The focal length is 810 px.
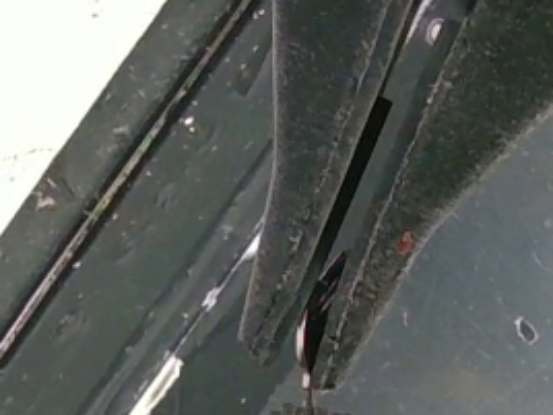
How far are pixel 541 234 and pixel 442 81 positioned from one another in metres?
0.39

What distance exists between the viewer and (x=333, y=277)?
0.12 meters

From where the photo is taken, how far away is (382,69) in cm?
9.6

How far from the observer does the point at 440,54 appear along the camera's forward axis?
0.10m

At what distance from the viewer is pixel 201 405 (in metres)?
0.39

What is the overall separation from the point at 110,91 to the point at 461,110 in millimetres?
250

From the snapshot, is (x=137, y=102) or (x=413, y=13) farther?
(x=137, y=102)

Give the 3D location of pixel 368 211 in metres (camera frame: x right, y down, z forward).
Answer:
(0.013, 0.001, 0.112)

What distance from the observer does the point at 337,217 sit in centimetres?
11.3

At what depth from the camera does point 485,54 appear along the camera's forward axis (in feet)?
0.29

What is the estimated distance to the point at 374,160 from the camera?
109 millimetres

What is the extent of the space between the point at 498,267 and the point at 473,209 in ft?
0.14

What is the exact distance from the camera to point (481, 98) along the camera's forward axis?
93mm

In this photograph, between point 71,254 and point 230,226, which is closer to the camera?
point 71,254

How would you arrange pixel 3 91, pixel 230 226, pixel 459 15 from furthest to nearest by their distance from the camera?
1. pixel 230 226
2. pixel 3 91
3. pixel 459 15

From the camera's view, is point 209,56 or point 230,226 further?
point 230,226

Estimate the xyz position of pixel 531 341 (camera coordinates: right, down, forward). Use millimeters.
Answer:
(158, 82, 485)

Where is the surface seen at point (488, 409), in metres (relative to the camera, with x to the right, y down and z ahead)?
(0.132, 0.125, 0.485)

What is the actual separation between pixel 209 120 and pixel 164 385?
122mm

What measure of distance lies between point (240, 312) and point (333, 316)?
0.856ft

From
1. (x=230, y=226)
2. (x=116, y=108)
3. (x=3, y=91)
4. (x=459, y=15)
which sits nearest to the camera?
(x=459, y=15)

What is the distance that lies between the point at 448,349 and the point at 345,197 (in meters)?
0.36

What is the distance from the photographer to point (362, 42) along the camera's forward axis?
0.307 feet
